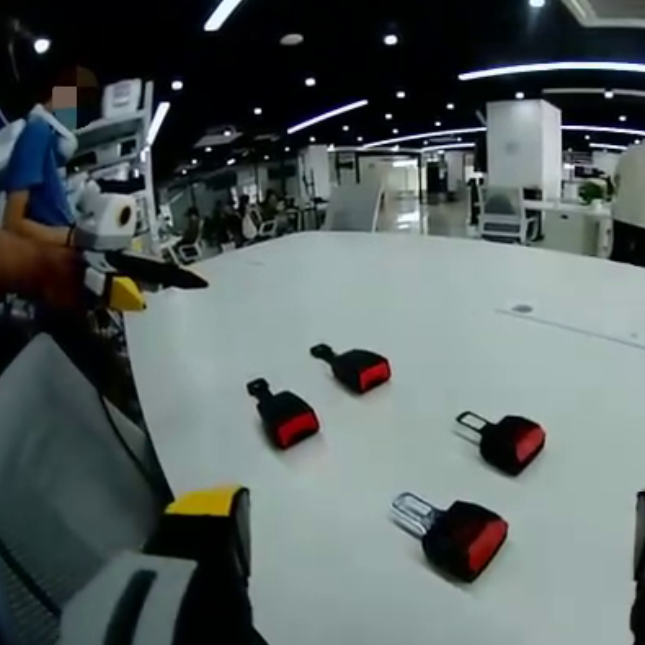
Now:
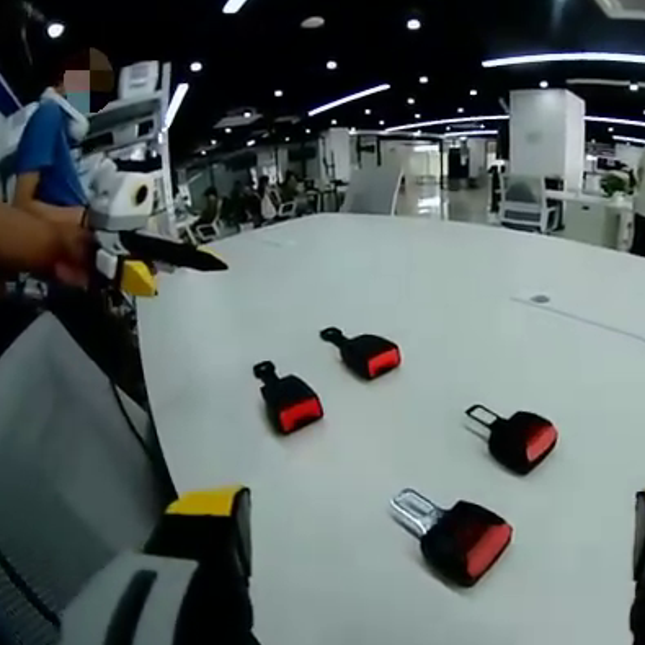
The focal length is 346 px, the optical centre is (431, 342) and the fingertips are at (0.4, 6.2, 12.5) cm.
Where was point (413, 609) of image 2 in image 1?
[418, 607]
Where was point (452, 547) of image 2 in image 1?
[451, 546]
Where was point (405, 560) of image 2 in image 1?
[407, 560]
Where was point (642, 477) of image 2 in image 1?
[632, 474]
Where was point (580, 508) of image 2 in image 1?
[572, 505]
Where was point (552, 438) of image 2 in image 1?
[541, 439]
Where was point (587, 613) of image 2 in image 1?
[586, 603]
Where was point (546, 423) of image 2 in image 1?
[534, 426]
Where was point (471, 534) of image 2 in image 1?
[468, 533]
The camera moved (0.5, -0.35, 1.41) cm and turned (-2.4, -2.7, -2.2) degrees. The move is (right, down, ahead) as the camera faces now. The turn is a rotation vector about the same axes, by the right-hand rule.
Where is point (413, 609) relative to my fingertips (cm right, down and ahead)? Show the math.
In image 1: (418, 607)
Lens distortion: too large to triangulate
Depth by eye ~ 17.0 cm
Right of the camera ~ -1.1 cm
Down from the camera ~ 16.8 cm
Offset = (right, down, depth) - fingertips = (-1.1, 16.8, 17.0) - (0.4, 6.2, 12.5) = (-1.5, 10.6, 4.5) cm
Between the fingers? no
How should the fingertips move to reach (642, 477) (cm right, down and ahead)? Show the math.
In image 1: (632, 474)
Lens distortion: too large to triangulate
Depth by eye ~ 24.7 cm
Right of the camera ~ 18.7 cm
Down from the camera ~ 11.9 cm
Offset = (right, down, depth) - fingertips = (18.7, 11.9, 24.7) - (0.4, 6.2, 12.5) = (18.3, 5.7, 12.2) cm
Between the fingers? no
